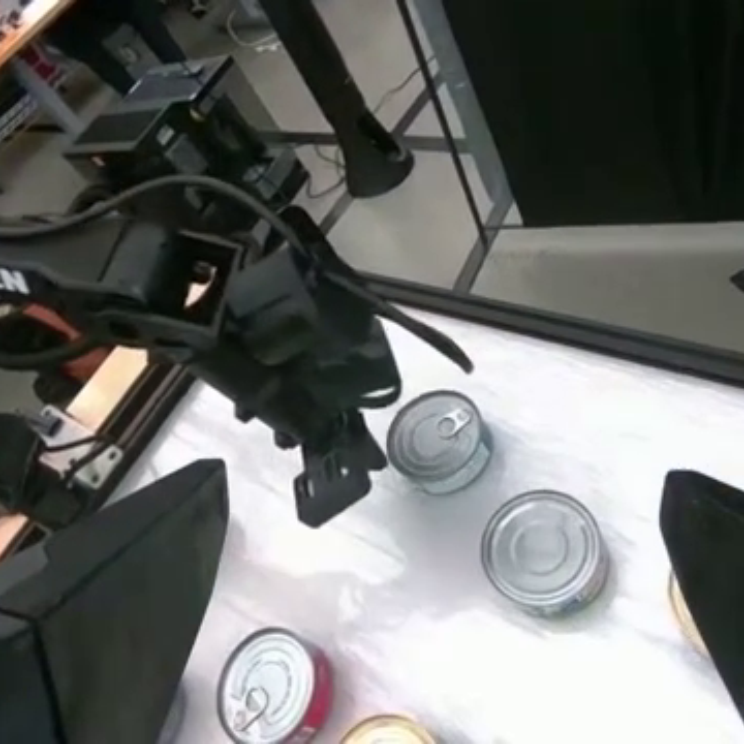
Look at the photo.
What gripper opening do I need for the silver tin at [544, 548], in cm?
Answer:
About 8.4 cm.
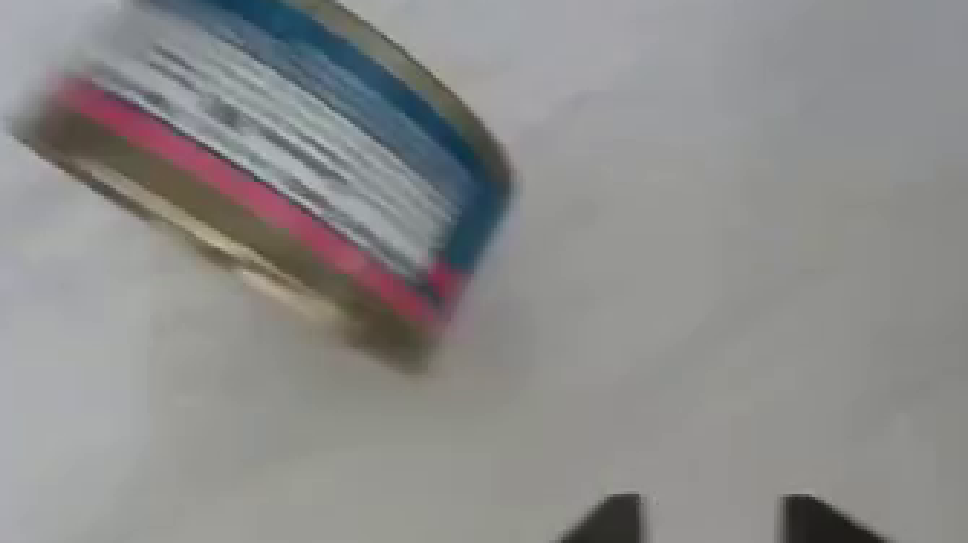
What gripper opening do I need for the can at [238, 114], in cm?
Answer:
About 4.7 cm.
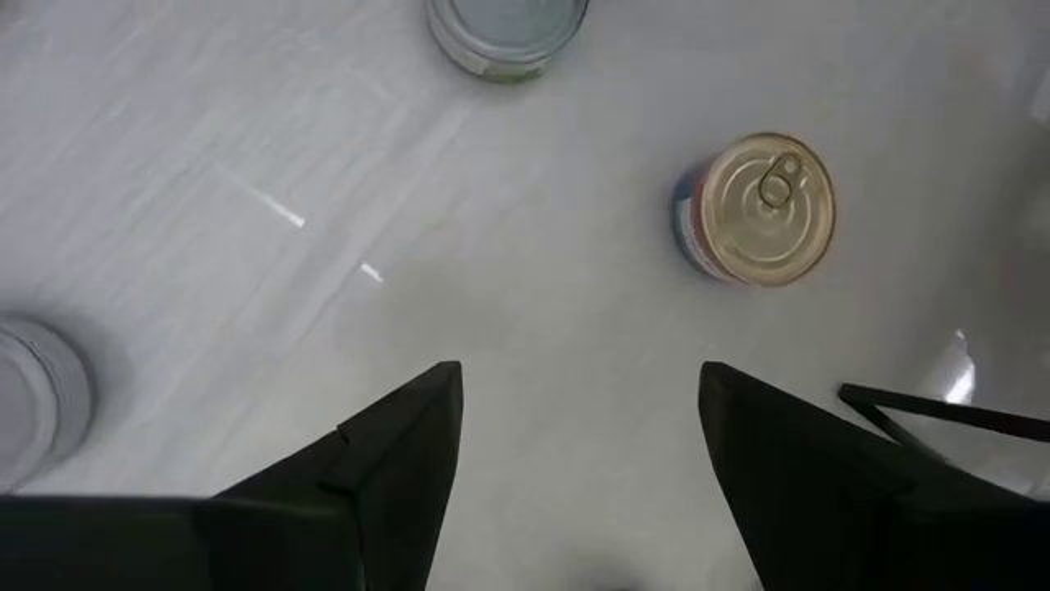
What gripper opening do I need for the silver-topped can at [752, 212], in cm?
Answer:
About 9.2 cm.
